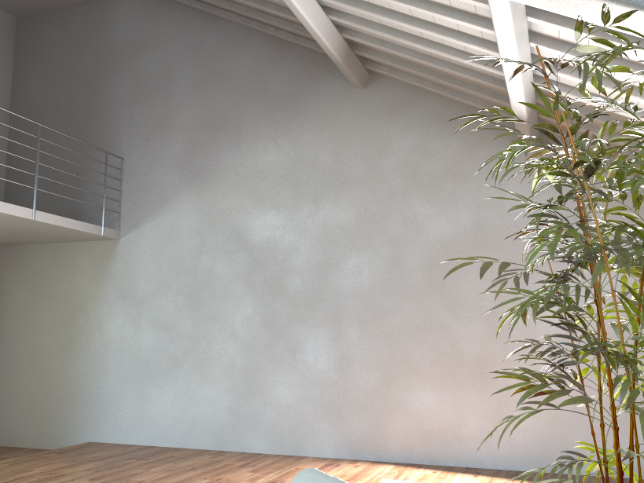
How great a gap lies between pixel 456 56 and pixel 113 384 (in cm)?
557

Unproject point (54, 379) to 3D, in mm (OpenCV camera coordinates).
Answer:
(-3399, 1760, 8771)

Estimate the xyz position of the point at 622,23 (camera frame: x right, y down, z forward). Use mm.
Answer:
(1265, -918, 2976)

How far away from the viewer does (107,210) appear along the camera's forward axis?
8.86 meters

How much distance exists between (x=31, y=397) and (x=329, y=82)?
548 centimetres

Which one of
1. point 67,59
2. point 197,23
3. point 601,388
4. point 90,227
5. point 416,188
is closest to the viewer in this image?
point 601,388

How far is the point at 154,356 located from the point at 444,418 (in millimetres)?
3505

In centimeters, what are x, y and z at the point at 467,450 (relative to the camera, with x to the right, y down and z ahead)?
(146, 210, 707)

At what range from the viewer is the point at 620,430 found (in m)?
6.66

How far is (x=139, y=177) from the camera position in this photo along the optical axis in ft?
28.8

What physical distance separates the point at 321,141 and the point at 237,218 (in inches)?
52.8

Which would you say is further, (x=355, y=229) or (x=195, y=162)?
(x=195, y=162)

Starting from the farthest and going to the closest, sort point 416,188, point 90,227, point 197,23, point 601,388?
point 197,23, point 90,227, point 416,188, point 601,388

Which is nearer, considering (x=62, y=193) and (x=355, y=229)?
(x=355, y=229)

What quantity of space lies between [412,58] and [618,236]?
4.29m

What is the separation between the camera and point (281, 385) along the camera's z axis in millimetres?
7792

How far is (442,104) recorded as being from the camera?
7636 millimetres

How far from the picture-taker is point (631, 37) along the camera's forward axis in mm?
4370

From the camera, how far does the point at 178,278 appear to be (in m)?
8.40

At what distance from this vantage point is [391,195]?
25.2 ft

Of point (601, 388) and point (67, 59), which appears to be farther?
point (67, 59)

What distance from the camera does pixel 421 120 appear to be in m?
7.69

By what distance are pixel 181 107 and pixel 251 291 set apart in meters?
2.54
